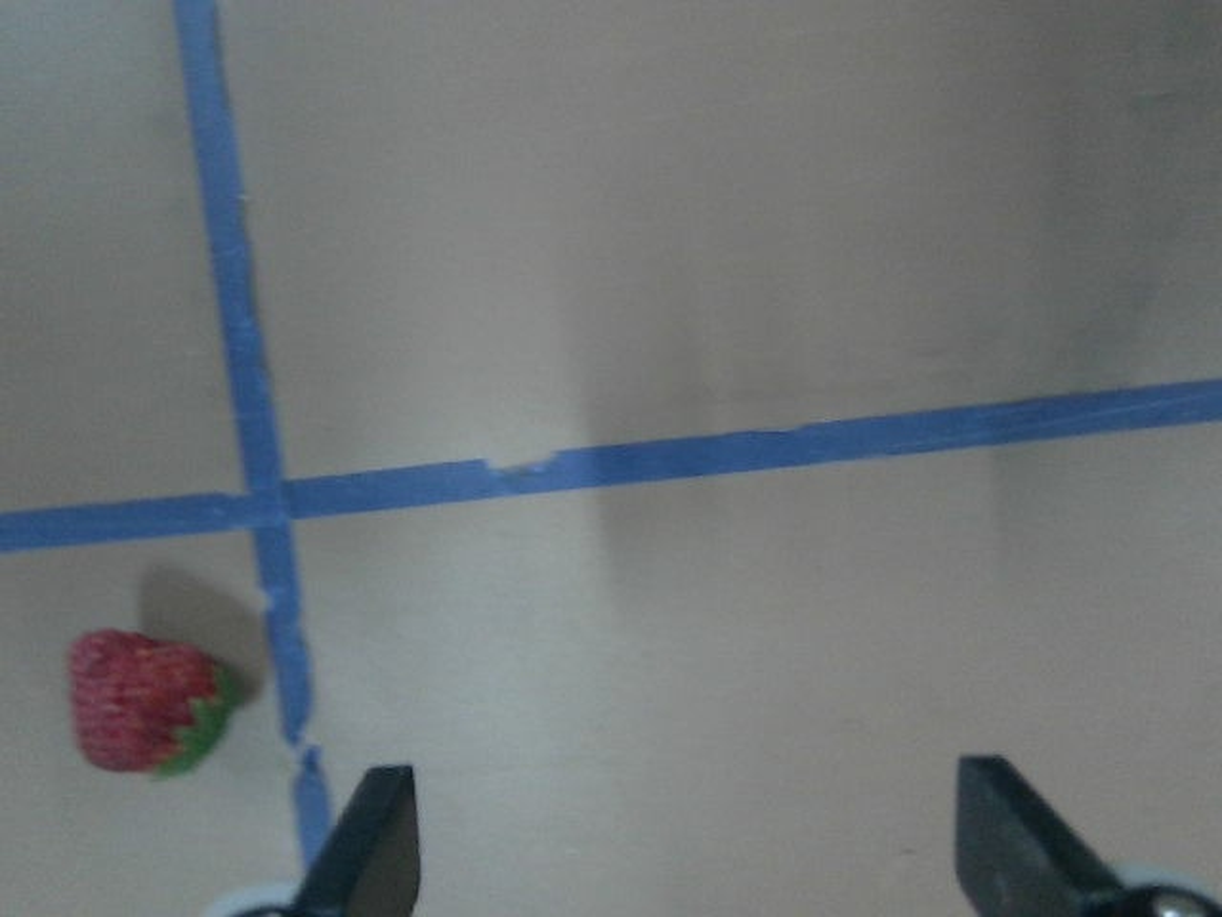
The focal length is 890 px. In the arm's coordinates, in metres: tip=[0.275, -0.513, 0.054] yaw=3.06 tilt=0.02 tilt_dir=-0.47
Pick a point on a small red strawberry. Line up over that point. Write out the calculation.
Small red strawberry: at (155, 702)
Where the gripper would land: (669, 671)
Gap right in the image: about -0.116 m
Gap up in the image: about 0.004 m
Image right, in the arm's axes = (cos(yaw), sin(yaw)) = (cos(3.06), sin(3.06)) = (-0.997, 0.082)
Image up, in the arm's axes = (-sin(yaw), cos(yaw)) = (-0.082, -0.997)
Move = gap right * image right + gap up * image up = -0.116 * (-0.997, 0.082) + 0.004 * (-0.082, -0.997) = (0.115, -0.014) m
Goal = tip + move = (0.275, -0.513) + (0.115, -0.014) = (0.390, -0.527) m
Distance to move = sqrt(0.115^2 + (-0.014)^2) = 0.116 m
Lined up before the move (within 0.02 m)? 0.116 >= 0.02, so no
